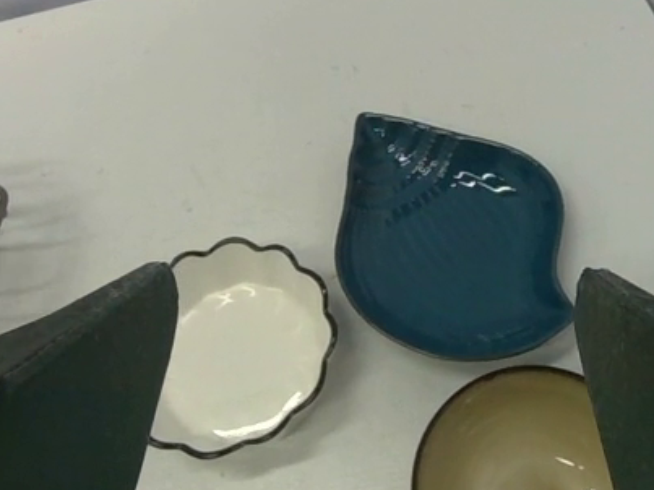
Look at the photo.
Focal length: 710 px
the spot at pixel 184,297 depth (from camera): 0.492 m
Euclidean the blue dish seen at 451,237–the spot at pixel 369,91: 0.162 m
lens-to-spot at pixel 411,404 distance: 0.449 m
